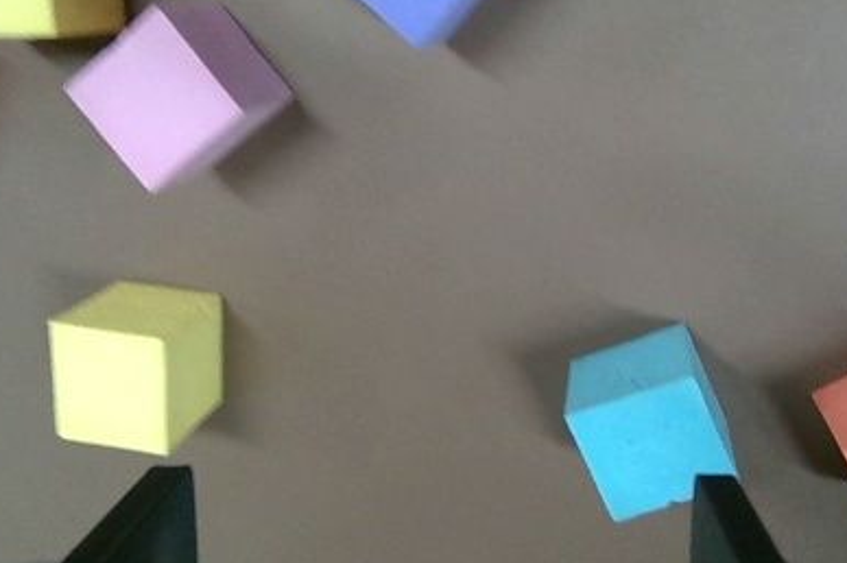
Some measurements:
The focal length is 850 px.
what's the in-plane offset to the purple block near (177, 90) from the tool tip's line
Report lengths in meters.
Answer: left: 0.131 m; up: 0.091 m
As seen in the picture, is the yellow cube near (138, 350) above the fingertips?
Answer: yes
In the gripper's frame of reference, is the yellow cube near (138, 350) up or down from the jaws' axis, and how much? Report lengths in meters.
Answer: down: 0.032 m
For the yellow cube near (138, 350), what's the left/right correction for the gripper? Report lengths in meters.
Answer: left: 0.162 m
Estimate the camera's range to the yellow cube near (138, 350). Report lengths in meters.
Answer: roughly 0.404 m
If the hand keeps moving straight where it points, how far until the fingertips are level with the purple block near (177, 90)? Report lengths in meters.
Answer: roughly 0.215 m
